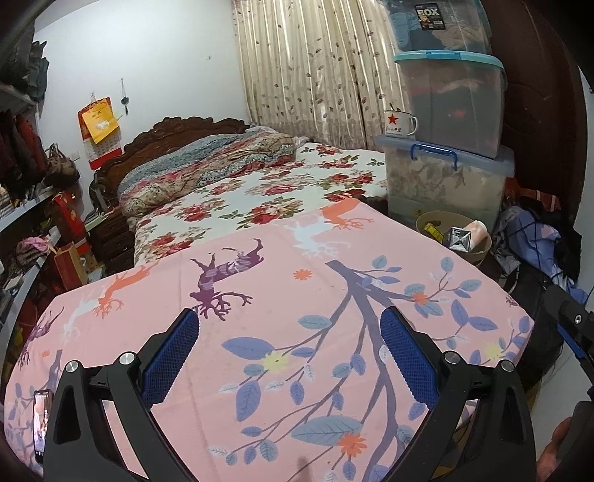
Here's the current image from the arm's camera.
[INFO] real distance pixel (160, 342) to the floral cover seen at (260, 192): 1077 mm
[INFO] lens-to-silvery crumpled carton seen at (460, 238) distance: 369 mm
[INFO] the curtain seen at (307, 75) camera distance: 1400 mm
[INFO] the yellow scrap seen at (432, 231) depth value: 497 mm
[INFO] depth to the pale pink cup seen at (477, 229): 430 mm
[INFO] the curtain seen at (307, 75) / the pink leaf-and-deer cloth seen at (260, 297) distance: 1780 mm
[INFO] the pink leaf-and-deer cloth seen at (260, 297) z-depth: 367 mm
